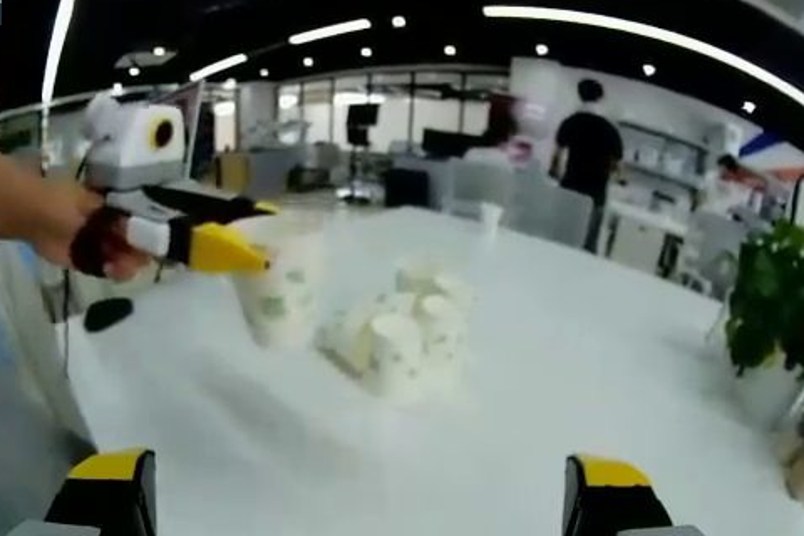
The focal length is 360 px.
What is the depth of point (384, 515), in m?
0.251
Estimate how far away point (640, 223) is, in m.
1.962
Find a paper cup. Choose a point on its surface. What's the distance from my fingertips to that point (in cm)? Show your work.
Where the fingertips would meet: pixel (384, 445), depth ≈ 12.8 cm
Paper cup: pixel (278, 297), depth ≈ 22.6 cm
Ahead = object depth − fingertip depth = 22.6 − 12.8 = 9.8 cm
Right of the fingertips ≈ -6.1 cm
Down from the fingertips ≈ -5.7 cm
Total distance = √(ahead² + right² + down²) = √(9.8² + (-6.1)² + (-5.7)²) = 12.9 cm
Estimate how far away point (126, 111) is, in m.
0.195
